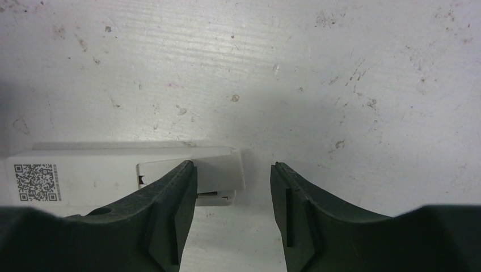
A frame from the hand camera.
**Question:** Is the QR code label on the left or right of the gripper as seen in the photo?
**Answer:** left

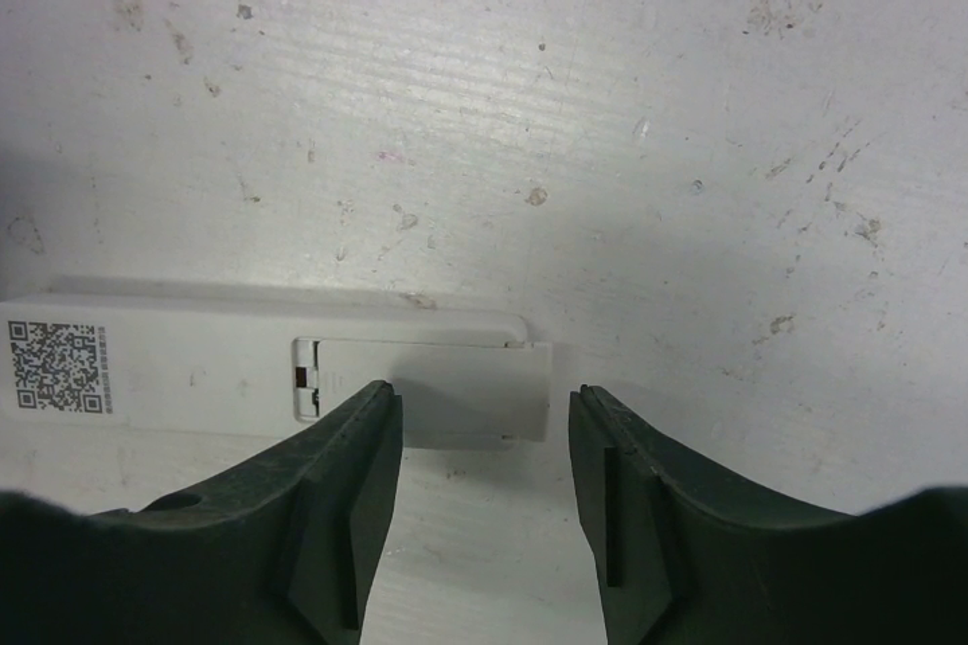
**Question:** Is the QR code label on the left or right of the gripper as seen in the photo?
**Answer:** left

